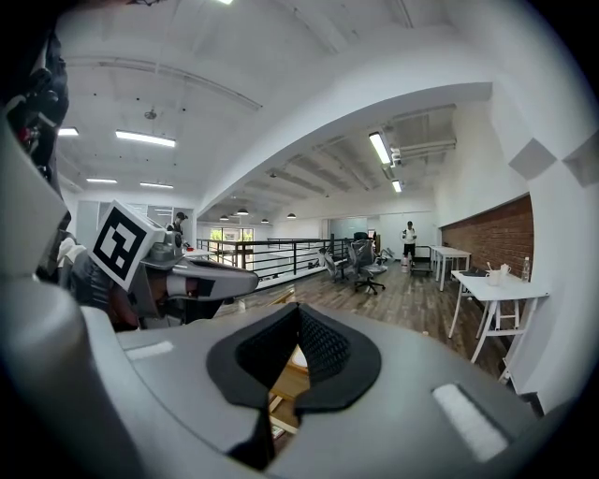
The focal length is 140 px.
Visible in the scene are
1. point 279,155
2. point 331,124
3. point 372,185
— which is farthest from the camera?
point 372,185

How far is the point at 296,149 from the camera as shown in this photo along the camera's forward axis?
1521 mm

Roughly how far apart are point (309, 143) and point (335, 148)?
2.402 metres

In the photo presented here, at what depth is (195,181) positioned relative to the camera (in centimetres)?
503.3

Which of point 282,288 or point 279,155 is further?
point 282,288

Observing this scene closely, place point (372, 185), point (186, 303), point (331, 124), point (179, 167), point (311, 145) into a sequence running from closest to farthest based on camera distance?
1. point (186, 303)
2. point (331, 124)
3. point (311, 145)
4. point (179, 167)
5. point (372, 185)

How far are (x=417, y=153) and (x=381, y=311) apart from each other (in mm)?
3040

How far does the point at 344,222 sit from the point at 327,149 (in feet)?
10.578

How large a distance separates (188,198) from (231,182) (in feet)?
13.169

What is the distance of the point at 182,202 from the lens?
4.775 meters

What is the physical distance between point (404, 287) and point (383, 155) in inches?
113.04

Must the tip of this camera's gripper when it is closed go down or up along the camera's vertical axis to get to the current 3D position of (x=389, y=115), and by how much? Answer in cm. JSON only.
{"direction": "up", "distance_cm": 106.5}

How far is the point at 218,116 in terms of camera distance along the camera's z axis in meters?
2.177

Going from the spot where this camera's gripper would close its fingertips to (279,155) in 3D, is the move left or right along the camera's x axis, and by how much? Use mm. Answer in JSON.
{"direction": "left", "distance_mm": 248}

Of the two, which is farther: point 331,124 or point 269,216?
point 269,216

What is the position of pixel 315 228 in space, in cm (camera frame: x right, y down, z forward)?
(62.5, -18.6, 534.5)

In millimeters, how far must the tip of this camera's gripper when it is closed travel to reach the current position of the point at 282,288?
2997

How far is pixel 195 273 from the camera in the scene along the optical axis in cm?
12.6

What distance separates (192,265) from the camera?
0.140m

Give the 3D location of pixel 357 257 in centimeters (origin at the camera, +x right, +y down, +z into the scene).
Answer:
(123.0, 50.9, 282.2)

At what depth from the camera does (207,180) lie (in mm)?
4458

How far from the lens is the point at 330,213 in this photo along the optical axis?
19.407 ft

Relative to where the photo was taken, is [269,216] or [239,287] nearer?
[239,287]

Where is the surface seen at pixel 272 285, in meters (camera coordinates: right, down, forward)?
(-0.577, 1.133, 2.928)

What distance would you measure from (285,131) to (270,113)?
0.770 metres

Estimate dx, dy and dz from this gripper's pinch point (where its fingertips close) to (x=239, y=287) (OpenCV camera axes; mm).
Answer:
(-63, 10, 45)

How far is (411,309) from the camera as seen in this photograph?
1.668 meters
